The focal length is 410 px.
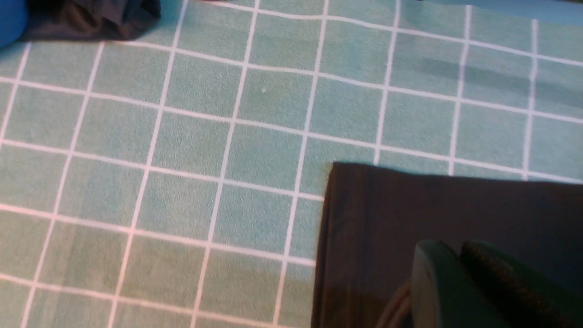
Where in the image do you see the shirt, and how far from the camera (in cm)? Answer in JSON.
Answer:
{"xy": [432, 210], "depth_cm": 25.3}

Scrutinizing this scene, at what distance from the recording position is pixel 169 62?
0.868 feet

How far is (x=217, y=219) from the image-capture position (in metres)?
0.249

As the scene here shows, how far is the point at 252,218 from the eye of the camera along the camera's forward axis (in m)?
0.250

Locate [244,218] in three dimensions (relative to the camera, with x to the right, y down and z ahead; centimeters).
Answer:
(-3.0, 3.0, 25.0)

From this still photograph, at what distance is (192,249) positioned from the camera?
24.7cm

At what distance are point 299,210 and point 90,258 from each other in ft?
0.416

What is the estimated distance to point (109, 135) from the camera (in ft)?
0.838

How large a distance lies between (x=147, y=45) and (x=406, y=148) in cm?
17.8

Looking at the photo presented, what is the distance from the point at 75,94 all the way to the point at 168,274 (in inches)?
5.01

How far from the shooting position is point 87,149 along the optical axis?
254 millimetres

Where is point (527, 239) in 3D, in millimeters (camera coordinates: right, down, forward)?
(142, 43, 251)

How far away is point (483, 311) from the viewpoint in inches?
3.41

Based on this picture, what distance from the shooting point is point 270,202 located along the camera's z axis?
252mm

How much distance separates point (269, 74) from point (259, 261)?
11.8 cm

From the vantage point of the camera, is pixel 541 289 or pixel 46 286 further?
pixel 46 286

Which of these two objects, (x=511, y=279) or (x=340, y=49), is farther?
(x=340, y=49)

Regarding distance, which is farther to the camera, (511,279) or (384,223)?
(384,223)
